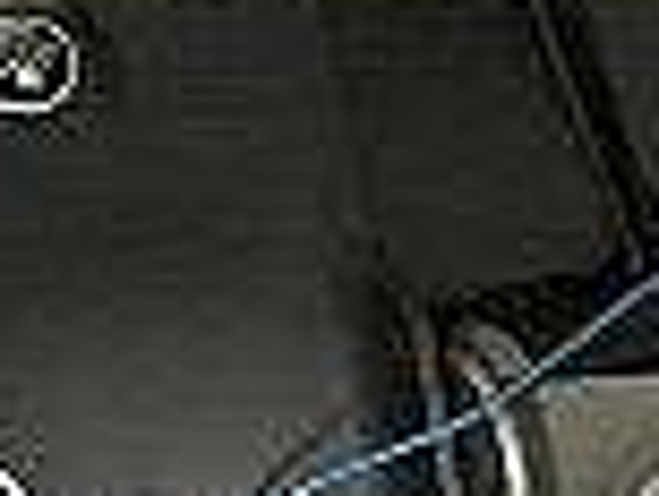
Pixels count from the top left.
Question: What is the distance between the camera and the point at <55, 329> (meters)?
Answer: 0.405 m

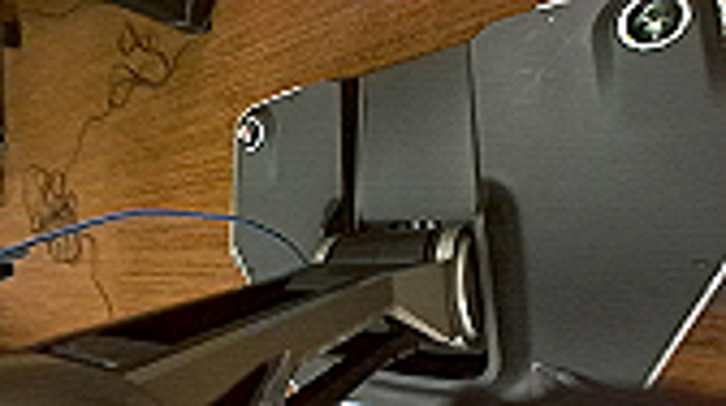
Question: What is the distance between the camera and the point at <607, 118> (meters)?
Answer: 0.388 m

